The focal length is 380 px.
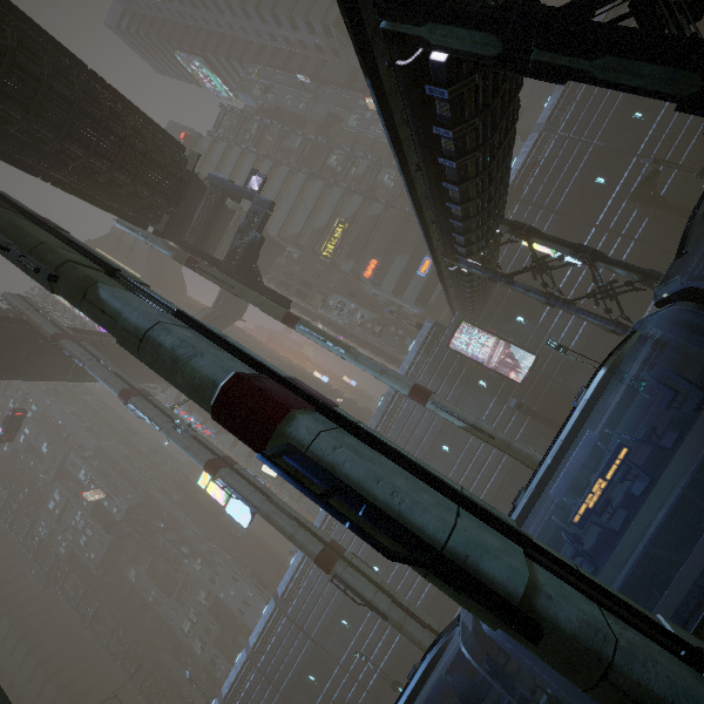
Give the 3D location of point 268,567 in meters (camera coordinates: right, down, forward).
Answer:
(-12.92, 33.05, 57.19)

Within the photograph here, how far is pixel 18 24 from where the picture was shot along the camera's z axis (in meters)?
15.1

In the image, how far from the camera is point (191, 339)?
243 inches

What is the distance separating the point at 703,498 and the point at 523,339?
22841mm

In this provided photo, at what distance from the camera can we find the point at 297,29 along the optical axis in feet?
176

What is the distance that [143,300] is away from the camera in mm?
7260

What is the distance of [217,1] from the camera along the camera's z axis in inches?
2207

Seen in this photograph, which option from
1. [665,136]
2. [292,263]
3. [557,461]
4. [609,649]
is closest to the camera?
[609,649]

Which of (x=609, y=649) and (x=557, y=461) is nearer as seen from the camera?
(x=609, y=649)

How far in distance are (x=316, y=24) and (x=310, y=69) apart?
675cm

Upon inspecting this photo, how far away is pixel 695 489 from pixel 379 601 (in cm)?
1589

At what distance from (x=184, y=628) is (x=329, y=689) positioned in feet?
108

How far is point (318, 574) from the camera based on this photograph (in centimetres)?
3374

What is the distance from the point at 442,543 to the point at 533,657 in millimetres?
6131

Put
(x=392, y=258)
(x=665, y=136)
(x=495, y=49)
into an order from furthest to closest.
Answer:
(x=392, y=258) > (x=665, y=136) > (x=495, y=49)

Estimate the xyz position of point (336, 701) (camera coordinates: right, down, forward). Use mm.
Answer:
(-1393, 29999, 32118)

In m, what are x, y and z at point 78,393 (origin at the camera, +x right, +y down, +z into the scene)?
(-55.02, 8.39, 74.04)

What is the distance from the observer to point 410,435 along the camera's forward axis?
3244 cm

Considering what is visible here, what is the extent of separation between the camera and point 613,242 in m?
29.1

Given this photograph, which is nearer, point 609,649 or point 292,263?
point 609,649

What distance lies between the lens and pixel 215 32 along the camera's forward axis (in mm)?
63617

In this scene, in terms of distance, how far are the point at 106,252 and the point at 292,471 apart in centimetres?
8070

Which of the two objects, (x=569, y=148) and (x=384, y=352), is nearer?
(x=569, y=148)
